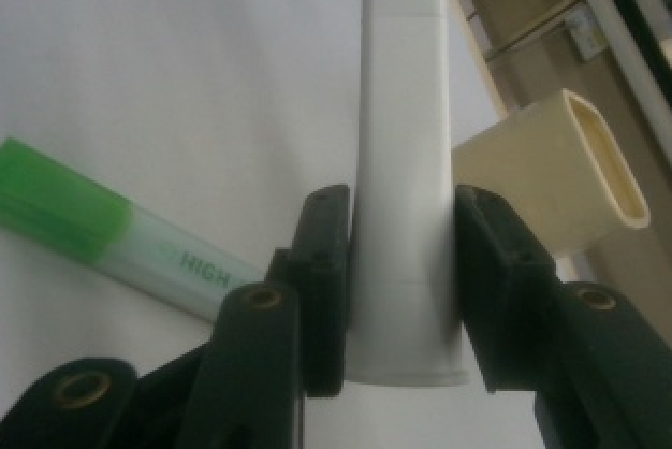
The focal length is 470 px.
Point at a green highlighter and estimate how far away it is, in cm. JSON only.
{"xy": [24, 192], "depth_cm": 13.4}
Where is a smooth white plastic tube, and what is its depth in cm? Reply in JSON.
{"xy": [402, 353], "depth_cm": 7.4}
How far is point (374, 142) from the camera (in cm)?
8.5
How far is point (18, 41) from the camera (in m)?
0.165
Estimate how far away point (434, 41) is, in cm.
8.8
